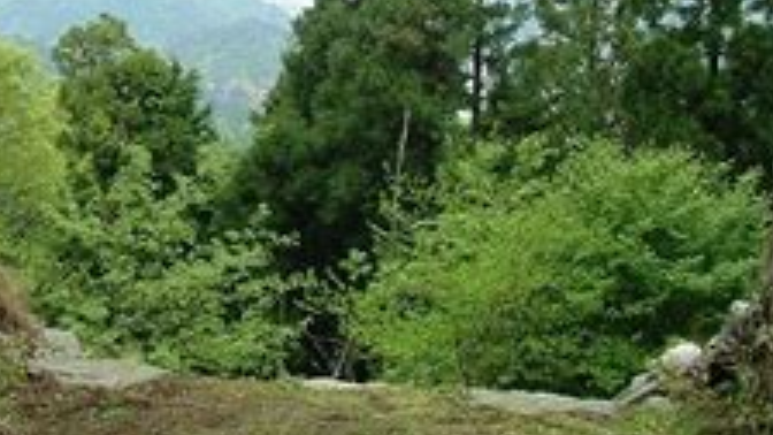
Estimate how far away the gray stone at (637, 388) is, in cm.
950.4
